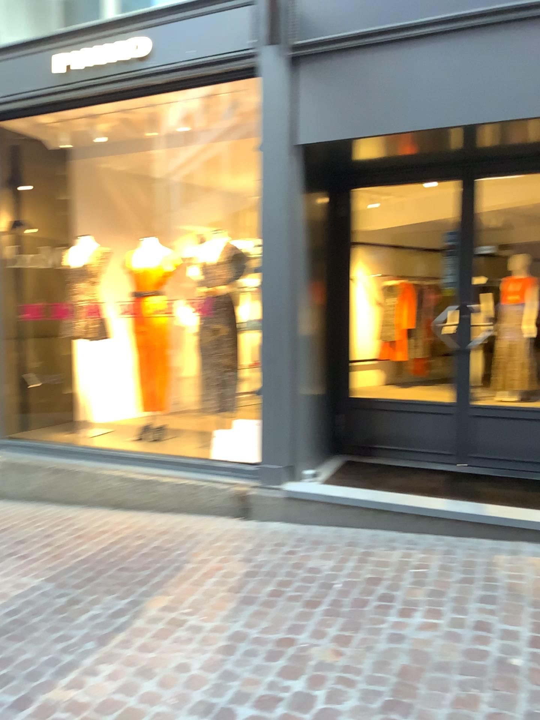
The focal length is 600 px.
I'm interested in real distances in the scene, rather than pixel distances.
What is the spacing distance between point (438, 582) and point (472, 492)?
0.99 m

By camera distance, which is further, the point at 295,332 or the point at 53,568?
the point at 295,332

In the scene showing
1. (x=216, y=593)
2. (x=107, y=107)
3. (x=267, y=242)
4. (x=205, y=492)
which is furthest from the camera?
(x=107, y=107)

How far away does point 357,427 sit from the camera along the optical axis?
4820 mm

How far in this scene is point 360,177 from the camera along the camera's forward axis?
4.30m

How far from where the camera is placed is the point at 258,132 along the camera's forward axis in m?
3.94

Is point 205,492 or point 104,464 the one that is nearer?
point 205,492

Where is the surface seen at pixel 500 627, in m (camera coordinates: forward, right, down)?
(2.45, 0.95, 1.13)

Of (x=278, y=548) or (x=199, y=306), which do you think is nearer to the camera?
(x=278, y=548)

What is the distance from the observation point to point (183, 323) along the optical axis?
4.84m

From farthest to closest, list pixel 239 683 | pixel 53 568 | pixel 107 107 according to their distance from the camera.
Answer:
pixel 107 107 > pixel 53 568 > pixel 239 683

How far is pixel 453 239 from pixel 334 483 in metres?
2.04

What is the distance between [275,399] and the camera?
4.00 metres

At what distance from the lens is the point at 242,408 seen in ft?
15.7

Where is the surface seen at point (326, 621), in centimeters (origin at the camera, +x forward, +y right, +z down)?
(261, 25, 118)

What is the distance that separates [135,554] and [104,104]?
3313mm

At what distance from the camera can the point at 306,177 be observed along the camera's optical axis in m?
4.08

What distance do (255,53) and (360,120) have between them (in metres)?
0.88

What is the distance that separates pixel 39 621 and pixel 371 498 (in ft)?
6.39

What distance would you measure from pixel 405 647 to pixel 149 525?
2124mm

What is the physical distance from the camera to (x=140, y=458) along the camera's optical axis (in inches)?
186

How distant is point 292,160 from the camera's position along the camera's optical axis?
3.89 meters

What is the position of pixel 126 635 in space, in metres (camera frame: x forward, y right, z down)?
(2.60, -0.62, 1.24)
